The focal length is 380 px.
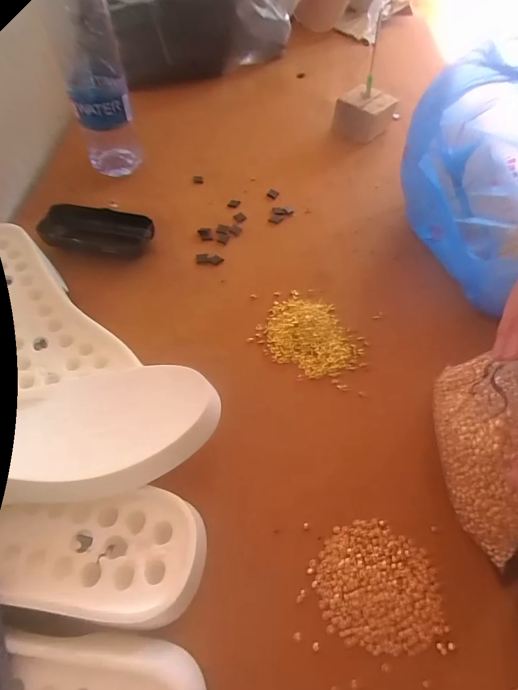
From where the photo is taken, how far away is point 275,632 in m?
0.23

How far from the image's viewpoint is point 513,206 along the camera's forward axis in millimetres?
436

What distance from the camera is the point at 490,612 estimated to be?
0.24m

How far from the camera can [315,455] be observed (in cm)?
28.7

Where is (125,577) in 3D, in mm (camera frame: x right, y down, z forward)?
(-73, 128, 209)

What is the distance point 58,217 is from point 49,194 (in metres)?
0.11

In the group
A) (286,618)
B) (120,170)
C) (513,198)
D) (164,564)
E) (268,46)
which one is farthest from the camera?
(268,46)

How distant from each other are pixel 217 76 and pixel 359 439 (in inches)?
27.34

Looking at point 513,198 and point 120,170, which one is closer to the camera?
point 513,198

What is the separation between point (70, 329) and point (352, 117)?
0.47 metres

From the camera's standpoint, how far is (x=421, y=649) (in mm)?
227

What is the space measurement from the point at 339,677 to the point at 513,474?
153mm

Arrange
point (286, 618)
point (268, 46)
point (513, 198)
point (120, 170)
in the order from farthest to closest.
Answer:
point (268, 46), point (120, 170), point (513, 198), point (286, 618)

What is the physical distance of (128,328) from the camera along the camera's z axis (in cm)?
34.0

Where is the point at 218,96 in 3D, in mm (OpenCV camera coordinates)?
(-65, -404, 616)

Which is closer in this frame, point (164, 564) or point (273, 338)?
point (164, 564)

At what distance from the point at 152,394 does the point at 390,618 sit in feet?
0.66

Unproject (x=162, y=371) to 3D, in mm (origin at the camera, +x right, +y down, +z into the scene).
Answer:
(-65, 18, 255)

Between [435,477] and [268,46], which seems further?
[268,46]

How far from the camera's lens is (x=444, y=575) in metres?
0.25

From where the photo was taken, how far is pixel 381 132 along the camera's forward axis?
0.55 metres

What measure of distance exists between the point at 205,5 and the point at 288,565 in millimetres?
731

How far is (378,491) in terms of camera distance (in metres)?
0.28
